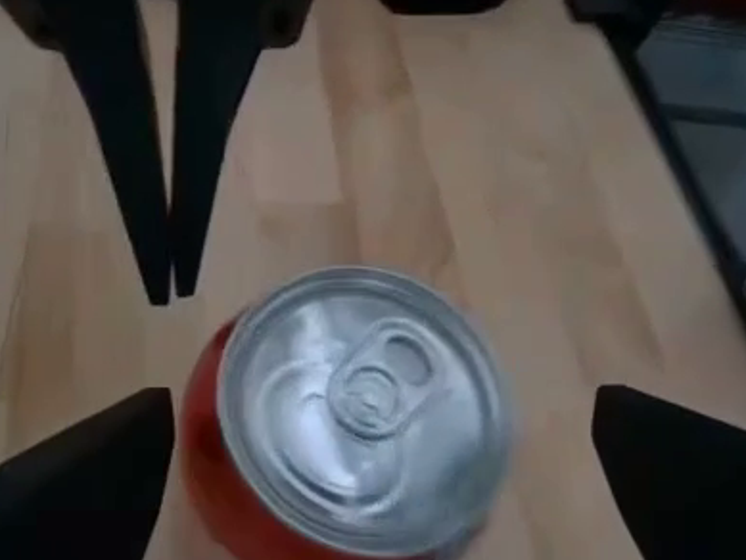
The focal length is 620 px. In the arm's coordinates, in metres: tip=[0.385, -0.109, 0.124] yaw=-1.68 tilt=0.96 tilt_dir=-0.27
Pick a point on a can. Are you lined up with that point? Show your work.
Can: at (355, 419)
Spot straight below the gripper: (370, 428)
Error right in the image ≈ -0.003 m
Error up in the image ≈ 0.002 m
Image right, in the arm's axes = (cos(yaw), sin(yaw)) = (cos(-1.68), sin(-1.68)) = (-0.109, -0.994)
Image up, in the arm's axes = (-sin(yaw), cos(yaw)) = (0.994, -0.109)
Move = error right · image right + error up · image up = -0.003 · (-0.109, -0.994) + 0.002 · (0.994, -0.109) = (0.002, 0.003) m
New position = tip + move = (0.385, -0.109) + (0.002, 0.003) = (0.387, -0.106) m
Distance to move = √(0.002² + 0.003²) = 0.004 m
Lined up (within 0.02 m)? 0.004 < 0.02, so yes
